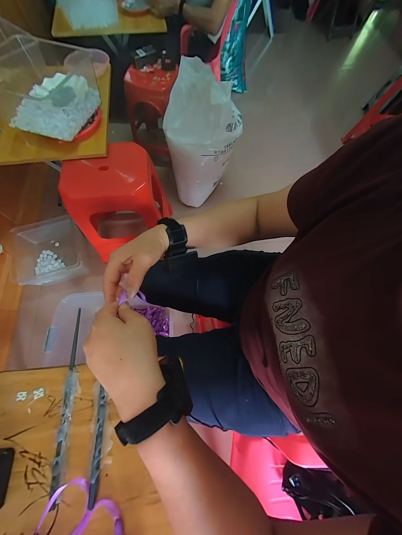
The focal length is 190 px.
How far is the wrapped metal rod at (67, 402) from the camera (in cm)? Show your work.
Opposite edges: (80, 310), (50, 498)
Actual span: about 26.8 cm
Apparent span = sqrt((80 - 50)^2 + (498 - 310)^2) = 190 px
Distance from the camera = focal length * actual span / apparent span = 190 * 26.8 / 190 = 26.8 cm
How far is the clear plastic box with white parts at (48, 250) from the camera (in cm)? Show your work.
Opposite edges: (11, 252), (85, 252)
Actual span: about 39.6 cm
Apparent span = 85 - 11 = 74 px
Distance from the camera = focal length * actual span / apparent span = 190 * 39.6 / 74 = 101.7 cm
